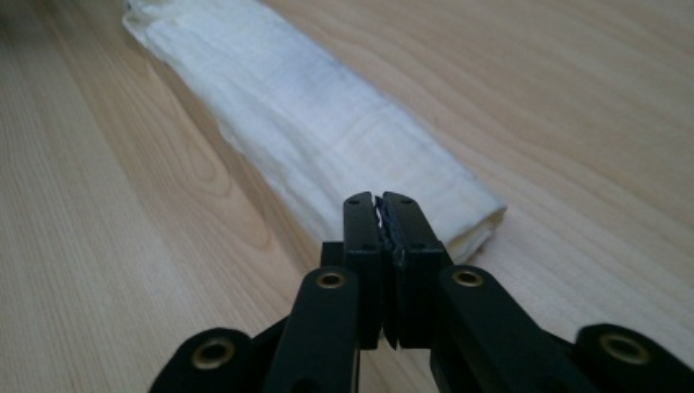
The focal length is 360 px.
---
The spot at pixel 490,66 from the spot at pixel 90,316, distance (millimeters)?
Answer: About 228 mm
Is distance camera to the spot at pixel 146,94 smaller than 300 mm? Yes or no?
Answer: Yes
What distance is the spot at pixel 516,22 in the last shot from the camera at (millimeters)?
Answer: About 212 mm
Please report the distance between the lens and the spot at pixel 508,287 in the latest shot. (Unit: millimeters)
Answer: About 136 mm
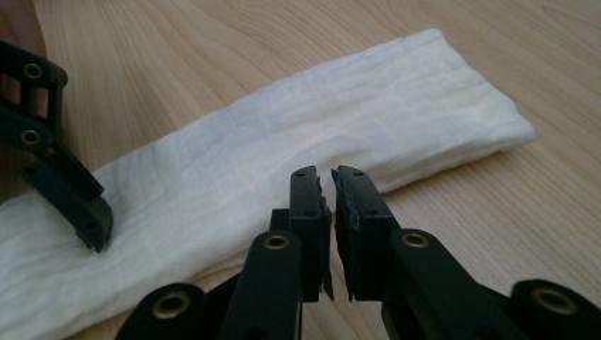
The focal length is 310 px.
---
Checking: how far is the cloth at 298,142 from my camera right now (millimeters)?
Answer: About 129 mm
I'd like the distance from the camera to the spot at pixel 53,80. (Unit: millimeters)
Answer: About 130 mm
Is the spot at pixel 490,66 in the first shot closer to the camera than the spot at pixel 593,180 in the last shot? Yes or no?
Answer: No
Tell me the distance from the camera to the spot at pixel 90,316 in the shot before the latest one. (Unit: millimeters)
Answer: About 148 mm
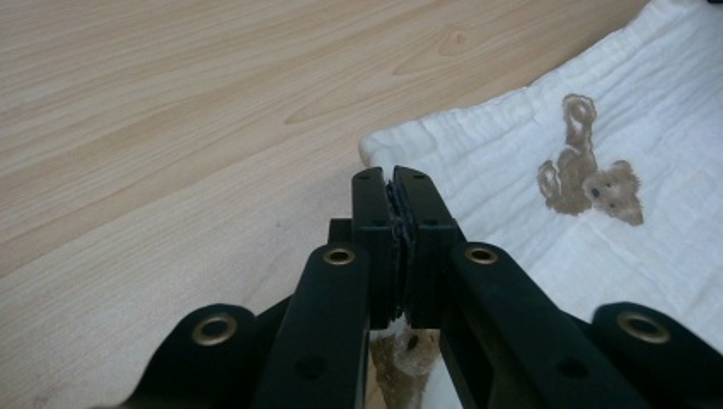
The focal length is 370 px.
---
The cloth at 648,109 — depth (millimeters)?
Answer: About 218 mm
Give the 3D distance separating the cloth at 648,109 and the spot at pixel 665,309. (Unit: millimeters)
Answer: About 117 mm
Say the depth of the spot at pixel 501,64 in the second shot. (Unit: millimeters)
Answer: About 167 mm
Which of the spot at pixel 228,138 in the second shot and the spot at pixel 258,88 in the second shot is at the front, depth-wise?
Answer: The spot at pixel 228,138 in the second shot
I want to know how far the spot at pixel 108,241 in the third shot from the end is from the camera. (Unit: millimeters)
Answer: About 166 mm
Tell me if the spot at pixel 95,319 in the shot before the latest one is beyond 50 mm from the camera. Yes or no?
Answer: Yes
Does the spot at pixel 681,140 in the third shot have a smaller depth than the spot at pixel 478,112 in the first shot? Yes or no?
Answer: No
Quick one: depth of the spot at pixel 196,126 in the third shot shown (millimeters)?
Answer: About 192 mm
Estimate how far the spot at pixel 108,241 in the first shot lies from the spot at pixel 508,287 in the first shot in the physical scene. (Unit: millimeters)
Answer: About 176 mm
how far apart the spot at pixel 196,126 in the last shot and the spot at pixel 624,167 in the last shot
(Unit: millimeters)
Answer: About 236 mm
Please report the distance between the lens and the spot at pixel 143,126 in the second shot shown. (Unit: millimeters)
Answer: About 170 mm
